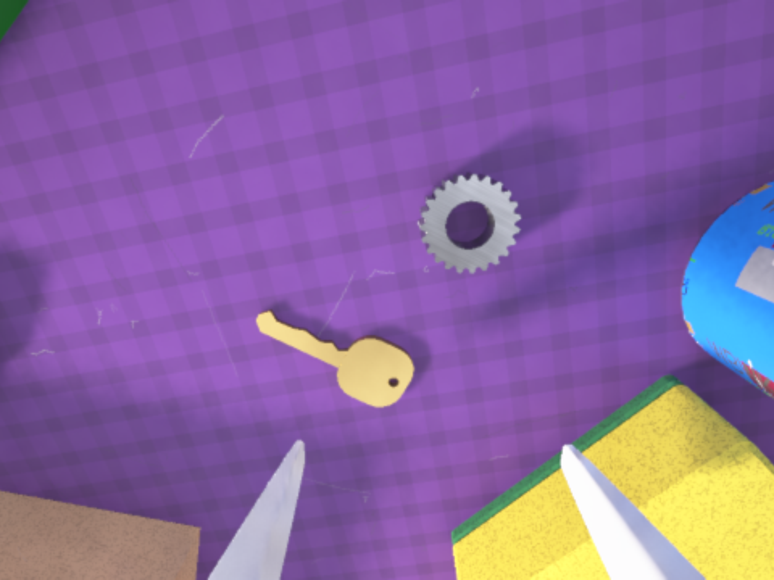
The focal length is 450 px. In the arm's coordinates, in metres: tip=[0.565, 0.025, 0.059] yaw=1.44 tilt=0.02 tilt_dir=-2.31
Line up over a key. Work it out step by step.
Key: pixel (353, 361)
Where the gripper would land: (427, 406)
Offset right in the picture ≈ -0.027 m
Offset up in the picture ≈ 0.020 m
Picture right, in the arm's axes = (cos(yaw), sin(yaw)) = (cos(1.44), sin(1.44)) = (0.130, 0.991)
Picture up, in the arm's axes = (-sin(yaw), cos(yaw)) = (-0.991, 0.130)
Move = offset right × picture right + offset up × picture up = -0.027 × (0.130, 0.991) + 0.020 × (-0.991, 0.130) = (-0.023, -0.024) m
Target = tip + move = (0.565, 0.025) + (-0.023, -0.024) = (0.542, 0.001) m
Length of the move = √((-0.023)² + (-0.024)²) = 0.033 m
Lined up to begin with (within 0.02 m)? 0.033 ≥ 0.02, so no
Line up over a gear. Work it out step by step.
Gear: pixel (487, 239)
Where the gripper would land: (427, 406)
Offset right in the picture ≈ 0.017 m
Offset up in the picture ≈ 0.066 m
Picture right, in the arm's axes = (cos(yaw), sin(yaw)) = (cos(1.44), sin(1.44)) = (0.130, 0.991)
Picture up, in the arm's axes = (-sin(yaw), cos(yaw)) = (-0.991, 0.130)
Move = offset right × picture right + offset up × picture up = 0.017 × (0.130, 0.991) + 0.066 × (-0.991, 0.130) = (-0.063, 0.025) m
Target = tip + move = (0.565, 0.025) + (-0.063, 0.025) = (0.502, 0.050) m
Length of the move = √((-0.063)² + 0.025²) = 0.068 m
Lined up to begin with (within 0.02 m)? 0.068 ≥ 0.02, so no
